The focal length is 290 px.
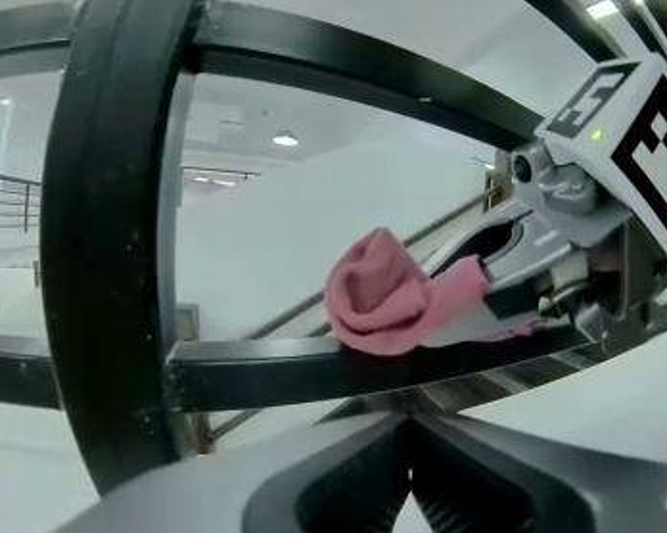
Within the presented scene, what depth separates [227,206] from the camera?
4.664 feet

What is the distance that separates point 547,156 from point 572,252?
0.059 meters

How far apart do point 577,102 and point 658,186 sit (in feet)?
0.215

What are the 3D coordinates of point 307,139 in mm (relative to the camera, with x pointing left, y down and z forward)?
(632, -2749, 6114)

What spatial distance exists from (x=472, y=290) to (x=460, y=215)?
176.0 cm

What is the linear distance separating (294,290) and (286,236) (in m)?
0.278

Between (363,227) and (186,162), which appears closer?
(363,227)

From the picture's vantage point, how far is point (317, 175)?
151.0cm

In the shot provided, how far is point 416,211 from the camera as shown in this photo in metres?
1.643

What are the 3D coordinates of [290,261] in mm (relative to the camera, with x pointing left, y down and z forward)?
(222, -25, 1515)

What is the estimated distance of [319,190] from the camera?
151.9 centimetres

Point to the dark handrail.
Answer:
(261, 376)

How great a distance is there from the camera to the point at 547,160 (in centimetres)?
12.2

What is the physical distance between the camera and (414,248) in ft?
5.353

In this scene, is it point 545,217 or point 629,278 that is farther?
point 545,217

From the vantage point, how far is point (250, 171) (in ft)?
21.553

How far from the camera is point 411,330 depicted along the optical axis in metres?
0.129

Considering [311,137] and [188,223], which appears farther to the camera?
[311,137]
